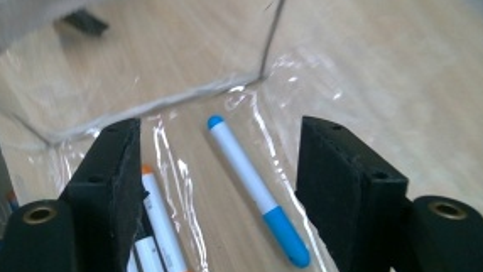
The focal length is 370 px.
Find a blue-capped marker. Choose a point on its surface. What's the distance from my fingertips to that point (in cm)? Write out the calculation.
Where the fingertips would meet: at (219, 141), depth ≈ 11.2 cm
Blue-capped marker: at (281, 227), depth ≈ 27.4 cm
Forward = object depth - fingertip depth = 27.4 - 11.2 = 16.2 cm
Right of the fingertips ≈ 5.9 cm
Down from the fingertips ≈ 7.4 cm
Total distance = √(forward² + right² + down²) = √(16.2² + 5.9² + 7.4²) = 18.8 cm
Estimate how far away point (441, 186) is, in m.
0.296
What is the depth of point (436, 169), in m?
0.301
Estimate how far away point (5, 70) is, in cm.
34.5
